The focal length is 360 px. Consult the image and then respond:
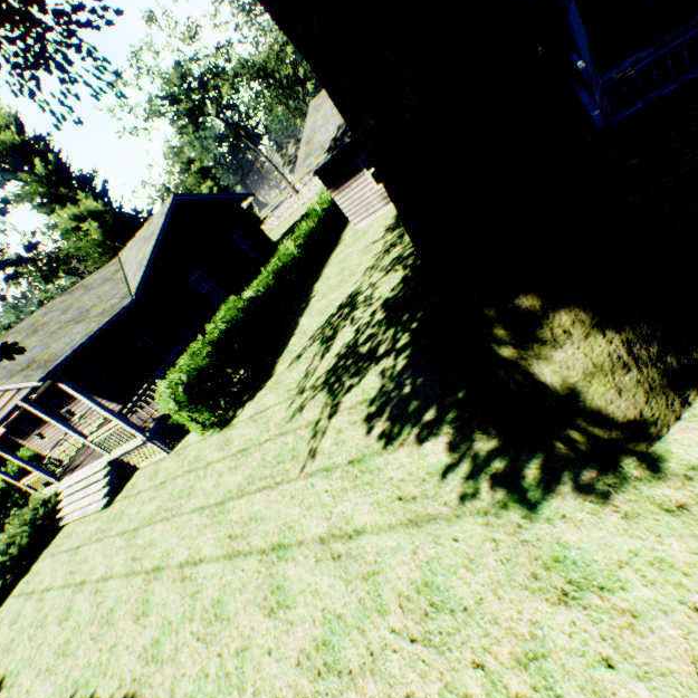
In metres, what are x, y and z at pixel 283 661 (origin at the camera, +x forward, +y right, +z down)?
(4.60, -0.84, 4.00)

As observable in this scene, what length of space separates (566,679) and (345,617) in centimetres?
248

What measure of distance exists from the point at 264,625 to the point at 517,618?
11.9 feet

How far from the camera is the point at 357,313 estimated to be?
10.8m

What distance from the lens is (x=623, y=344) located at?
324cm

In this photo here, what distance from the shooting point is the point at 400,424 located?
6248 mm

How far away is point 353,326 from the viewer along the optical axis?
33.9 feet

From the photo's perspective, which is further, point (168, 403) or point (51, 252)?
point (51, 252)

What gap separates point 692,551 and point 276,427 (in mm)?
7725

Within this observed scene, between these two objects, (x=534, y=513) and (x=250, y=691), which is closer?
(x=534, y=513)

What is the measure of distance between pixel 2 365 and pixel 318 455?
38.6 feet

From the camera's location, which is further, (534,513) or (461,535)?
(461,535)

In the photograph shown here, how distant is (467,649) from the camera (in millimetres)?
3479

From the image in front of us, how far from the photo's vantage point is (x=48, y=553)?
13.8 m

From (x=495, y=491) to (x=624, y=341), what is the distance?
2.25 metres

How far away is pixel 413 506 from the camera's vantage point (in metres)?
4.95

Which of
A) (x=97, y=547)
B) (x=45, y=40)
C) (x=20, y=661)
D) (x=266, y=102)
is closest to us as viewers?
(x=45, y=40)

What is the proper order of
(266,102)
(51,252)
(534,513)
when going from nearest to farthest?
(534,513), (51,252), (266,102)

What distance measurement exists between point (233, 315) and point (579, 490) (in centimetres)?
1155

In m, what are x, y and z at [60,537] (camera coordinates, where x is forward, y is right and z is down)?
(14.15, -11.34, 7.43)

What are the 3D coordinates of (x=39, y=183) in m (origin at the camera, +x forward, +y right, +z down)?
(25.36, -22.01, -11.77)

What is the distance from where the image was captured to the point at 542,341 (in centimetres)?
317

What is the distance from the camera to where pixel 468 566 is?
3.98m
